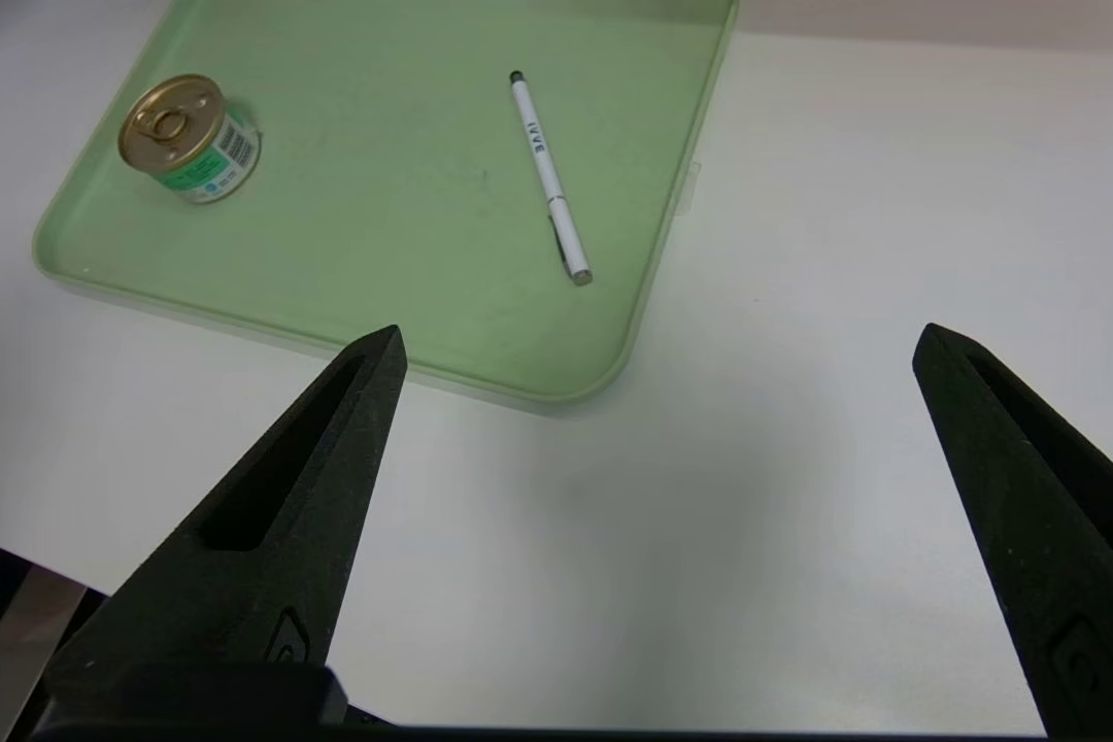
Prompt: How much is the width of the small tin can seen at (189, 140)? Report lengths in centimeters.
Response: 7.2 centimetres

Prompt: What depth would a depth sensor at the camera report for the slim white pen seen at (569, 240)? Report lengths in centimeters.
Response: 31.8 centimetres

